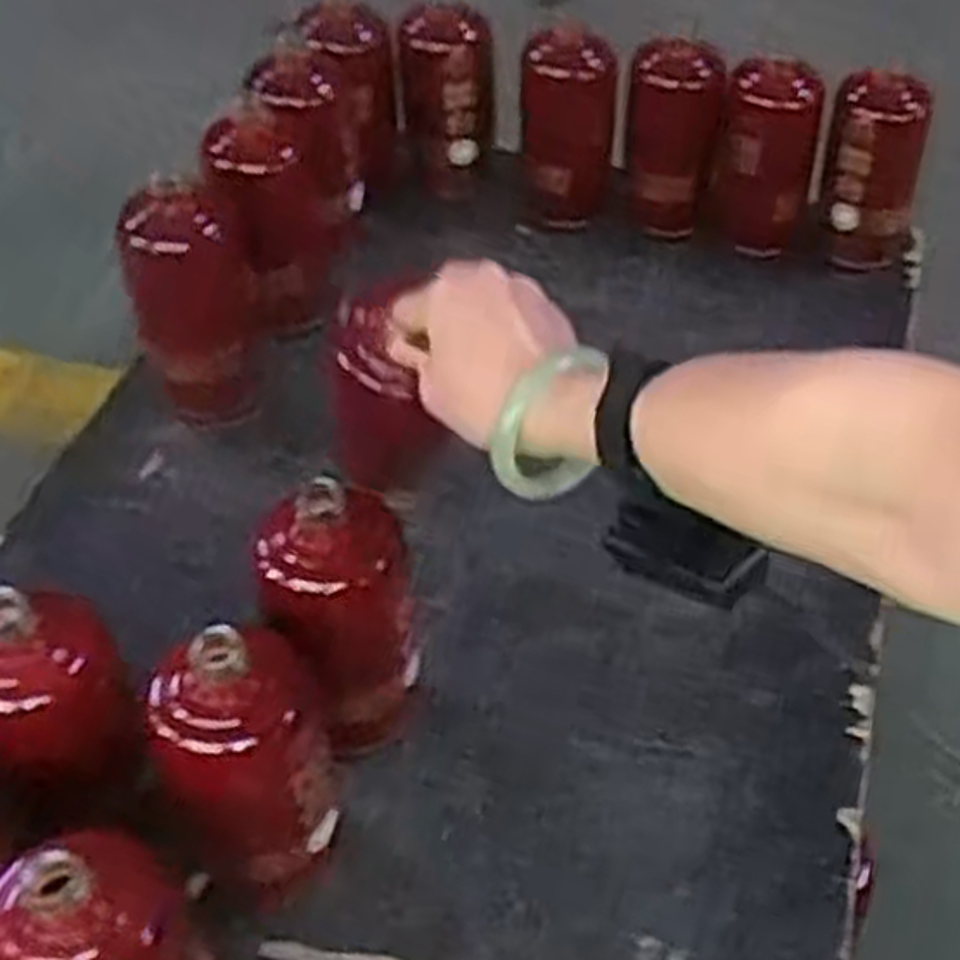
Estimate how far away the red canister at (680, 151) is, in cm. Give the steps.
Edge pixels: (682, 37), (657, 238)
Actual size ≈ 17.9 cm
Size in the image = √((682 - 657)² + (238 - 37)²) = 203 px
Focal length ≈ 1280 px
Depth = focal length · actual size / size in the image = 1280 · 17.9 / 203 = 112.9 cm
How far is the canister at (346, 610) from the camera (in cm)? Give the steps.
Edge pixels: (323, 475), (357, 748)
Actual size ≈ 15.6 cm
Size in the image = √((357 - 323)² + (748 - 475)²) = 275 px
Depth = focal length · actual size / size in the image = 1280 · 15.6 / 275 = 72.6 cm
